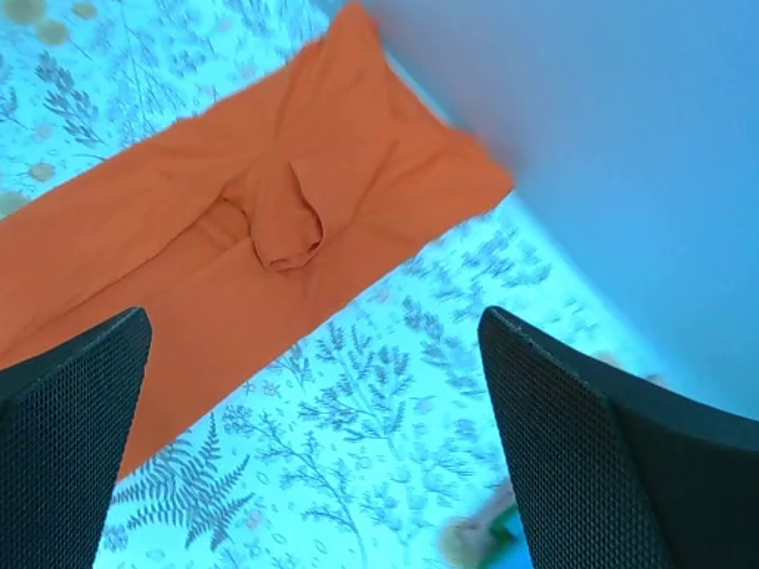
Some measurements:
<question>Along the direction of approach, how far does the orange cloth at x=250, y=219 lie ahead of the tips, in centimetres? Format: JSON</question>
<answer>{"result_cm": 25.4}</answer>
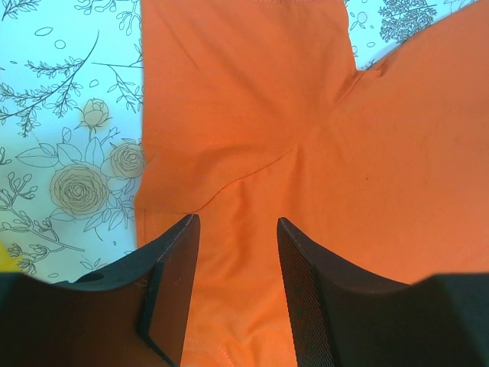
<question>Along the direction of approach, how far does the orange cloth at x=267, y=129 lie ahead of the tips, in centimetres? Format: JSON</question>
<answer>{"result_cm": 10.7}</answer>
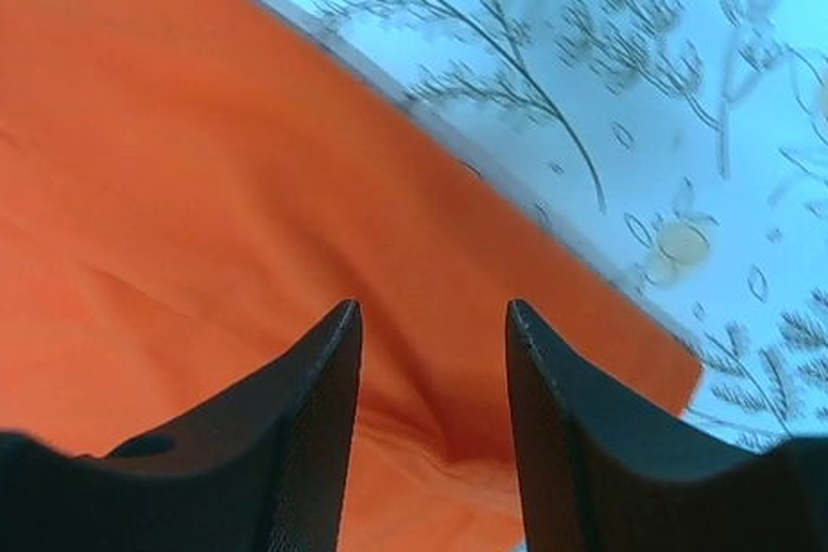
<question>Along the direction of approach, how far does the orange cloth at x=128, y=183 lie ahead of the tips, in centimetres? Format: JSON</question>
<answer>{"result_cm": 6.5}</answer>
